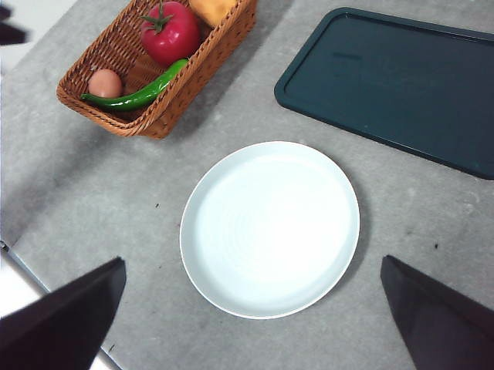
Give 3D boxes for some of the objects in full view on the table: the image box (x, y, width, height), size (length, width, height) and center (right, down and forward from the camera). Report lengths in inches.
white plate: [180, 142, 180, 176]; [7.1, 7.0, 0.6]; [0.7, 1.6, 14.1] in

